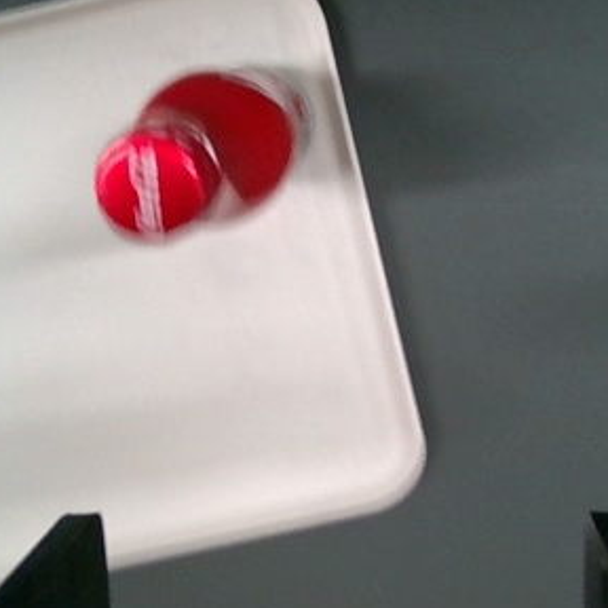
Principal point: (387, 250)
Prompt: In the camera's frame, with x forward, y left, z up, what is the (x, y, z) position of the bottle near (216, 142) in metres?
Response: [0.211, 0.044, 0.028]

